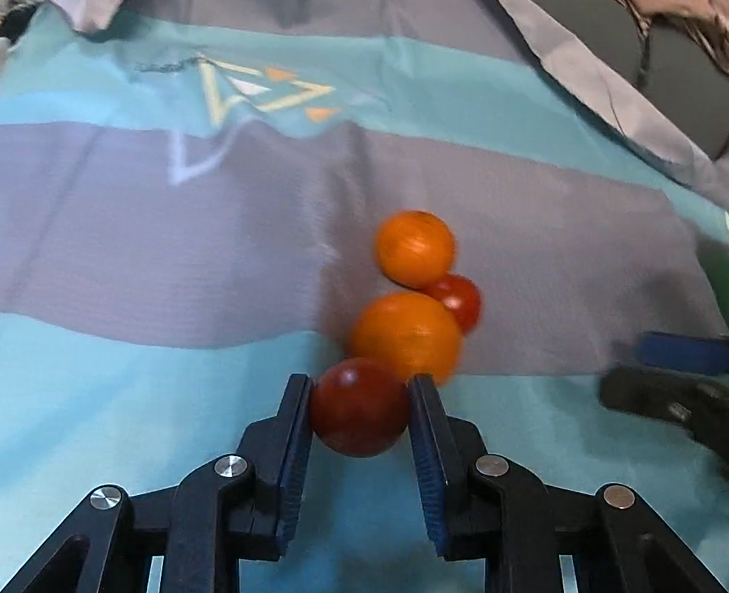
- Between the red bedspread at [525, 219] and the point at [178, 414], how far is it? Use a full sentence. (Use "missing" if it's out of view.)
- missing
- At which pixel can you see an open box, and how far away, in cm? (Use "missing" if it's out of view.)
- missing
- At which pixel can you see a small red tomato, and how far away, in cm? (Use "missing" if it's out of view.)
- [458, 302], 19.9cm
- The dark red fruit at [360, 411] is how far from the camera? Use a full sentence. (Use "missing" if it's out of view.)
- The depth at the dark red fruit at [360, 411] is 10.7cm.
